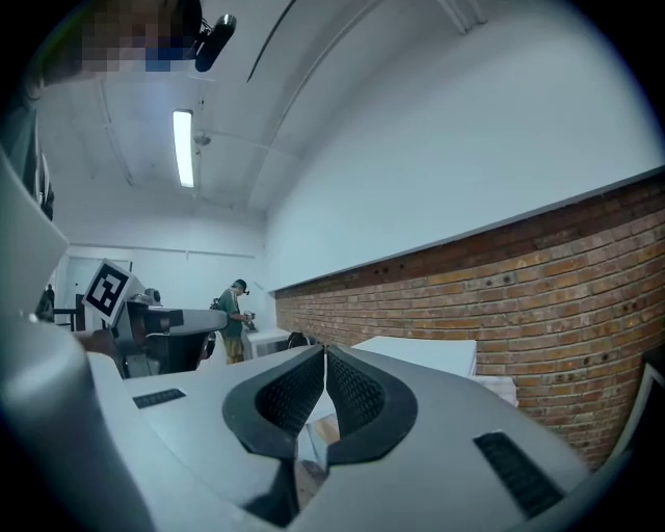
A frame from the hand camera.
Along the viewing direction, how far away is the spot at (x=361, y=160)? Give it in feet. No need to be exact. -> 3 ft
At what distance from the camera does the spot at (x=192, y=298) appear? Give it in feet. No need to be exact. -> 7 ft
Please report the distance between the lens and the spot at (x=271, y=230). Give it in feet. No need to be exact. -> 9 ft
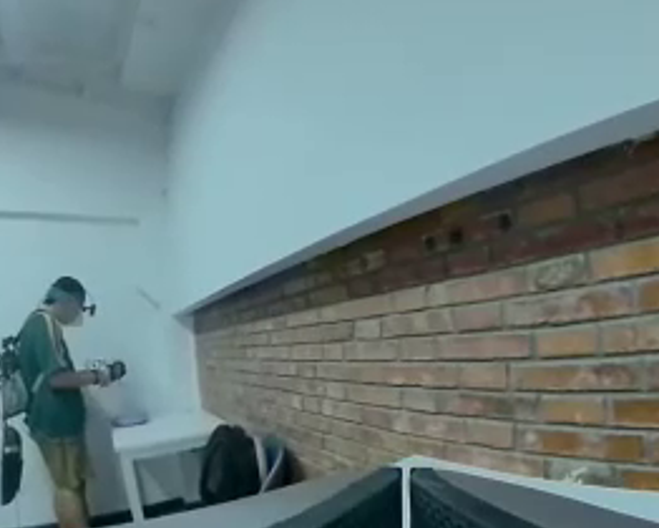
Along the viewing direction, how far away is the spot at (x=388, y=403)? Give it in feet. No need to be exact. -> 3 ft
At what distance from the camera does the spot at (x=144, y=159) appear? Give it in feet. No need to be exact. -> 9 ft
Please report the distance between the lens and the spot at (x=461, y=147). Give it in feet. No need to be exact. -> 2 ft
